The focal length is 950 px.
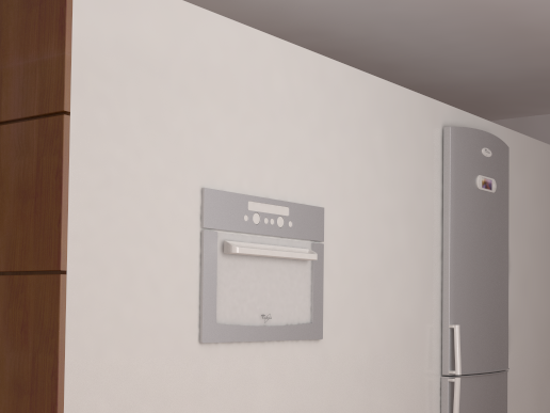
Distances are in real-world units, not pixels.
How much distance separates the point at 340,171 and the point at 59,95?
124 centimetres

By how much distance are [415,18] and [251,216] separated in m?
1.96

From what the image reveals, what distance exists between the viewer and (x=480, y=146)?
415 cm

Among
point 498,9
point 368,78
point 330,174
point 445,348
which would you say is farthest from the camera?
point 498,9

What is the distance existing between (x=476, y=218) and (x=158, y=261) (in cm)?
189

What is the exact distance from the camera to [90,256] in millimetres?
2447

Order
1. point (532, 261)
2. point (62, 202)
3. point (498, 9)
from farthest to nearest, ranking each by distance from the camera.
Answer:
point (532, 261) > point (498, 9) > point (62, 202)

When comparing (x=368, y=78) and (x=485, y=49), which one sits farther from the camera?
(x=485, y=49)

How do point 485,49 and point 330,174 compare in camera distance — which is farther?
point 485,49

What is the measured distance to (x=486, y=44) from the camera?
4920mm

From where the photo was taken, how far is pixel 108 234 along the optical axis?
250 centimetres

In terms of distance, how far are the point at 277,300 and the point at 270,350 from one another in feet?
0.54

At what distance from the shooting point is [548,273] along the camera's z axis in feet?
16.0

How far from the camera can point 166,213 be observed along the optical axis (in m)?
2.68

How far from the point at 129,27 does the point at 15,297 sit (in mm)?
783

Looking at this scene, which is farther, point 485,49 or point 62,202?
point 485,49

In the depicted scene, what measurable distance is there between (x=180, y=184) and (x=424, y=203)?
144 cm

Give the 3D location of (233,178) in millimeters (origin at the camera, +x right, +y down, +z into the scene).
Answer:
(-125, -84, 2916)

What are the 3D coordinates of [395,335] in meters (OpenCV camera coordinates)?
(0.47, 0.50, 3.63)

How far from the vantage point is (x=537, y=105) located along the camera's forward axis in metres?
6.30

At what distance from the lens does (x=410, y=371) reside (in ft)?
12.2

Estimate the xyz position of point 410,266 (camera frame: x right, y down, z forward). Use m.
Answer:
(0.54, 0.24, 3.75)

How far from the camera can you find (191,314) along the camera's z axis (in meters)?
2.73
